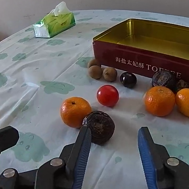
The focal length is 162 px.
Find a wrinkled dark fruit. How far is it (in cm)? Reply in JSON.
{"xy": [99, 126], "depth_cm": 18.2}
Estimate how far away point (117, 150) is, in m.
0.178
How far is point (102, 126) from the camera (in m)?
0.182
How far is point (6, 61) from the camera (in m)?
0.410
